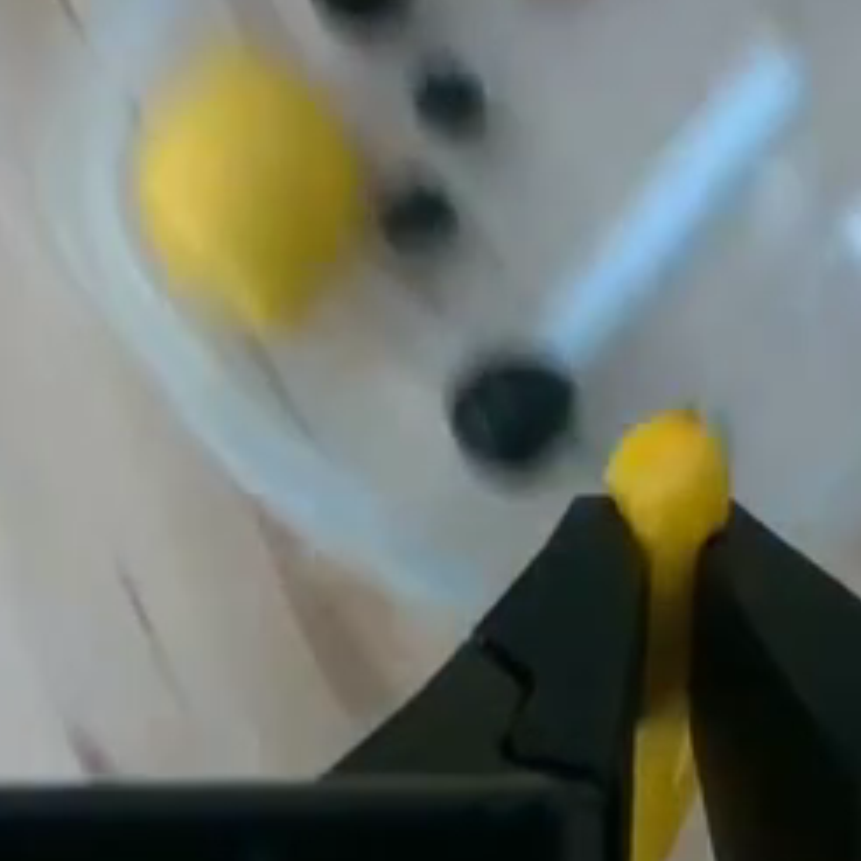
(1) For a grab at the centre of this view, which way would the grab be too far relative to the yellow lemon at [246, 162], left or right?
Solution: right
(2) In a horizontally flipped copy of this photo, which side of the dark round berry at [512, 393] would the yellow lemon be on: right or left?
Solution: right
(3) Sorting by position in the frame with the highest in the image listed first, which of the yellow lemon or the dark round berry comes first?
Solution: the yellow lemon
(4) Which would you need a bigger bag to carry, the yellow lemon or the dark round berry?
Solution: the yellow lemon
